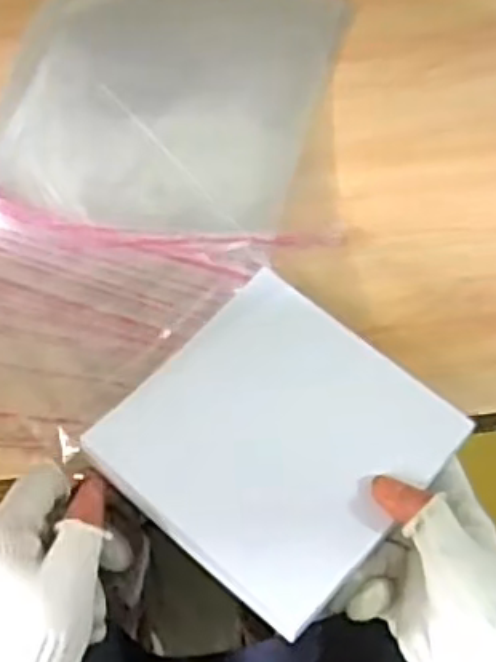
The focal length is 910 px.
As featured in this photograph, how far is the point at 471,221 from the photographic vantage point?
0.587 metres

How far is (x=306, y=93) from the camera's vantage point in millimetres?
607

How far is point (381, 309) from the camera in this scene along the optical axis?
558 mm

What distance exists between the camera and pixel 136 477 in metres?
0.487

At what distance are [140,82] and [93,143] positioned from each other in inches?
2.23

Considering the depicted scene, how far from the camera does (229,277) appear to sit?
55.5 cm

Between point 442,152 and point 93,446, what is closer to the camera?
point 93,446

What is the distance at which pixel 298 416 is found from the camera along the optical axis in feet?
1.645

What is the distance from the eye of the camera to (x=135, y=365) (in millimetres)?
527

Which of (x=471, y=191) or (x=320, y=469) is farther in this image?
(x=471, y=191)

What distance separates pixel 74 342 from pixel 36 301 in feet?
0.131

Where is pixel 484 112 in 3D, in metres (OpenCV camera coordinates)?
(0.160, -0.148, 0.622)

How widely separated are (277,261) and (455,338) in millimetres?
117

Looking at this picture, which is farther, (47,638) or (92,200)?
(92,200)

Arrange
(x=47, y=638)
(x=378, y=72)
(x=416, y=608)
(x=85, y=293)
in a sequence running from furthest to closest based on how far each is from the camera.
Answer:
(x=378, y=72)
(x=85, y=293)
(x=416, y=608)
(x=47, y=638)

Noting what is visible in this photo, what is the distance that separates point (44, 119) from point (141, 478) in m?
0.251

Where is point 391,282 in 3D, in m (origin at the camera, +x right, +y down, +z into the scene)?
(0.088, -0.030, 0.565)

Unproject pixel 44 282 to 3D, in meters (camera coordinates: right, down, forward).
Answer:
(-0.124, -0.030, 0.549)

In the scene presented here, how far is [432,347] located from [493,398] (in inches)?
1.80

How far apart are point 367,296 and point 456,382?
0.241 feet

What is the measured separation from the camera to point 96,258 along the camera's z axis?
21.78 inches

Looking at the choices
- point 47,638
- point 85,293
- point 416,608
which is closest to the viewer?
point 47,638

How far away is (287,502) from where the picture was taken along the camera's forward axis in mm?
482
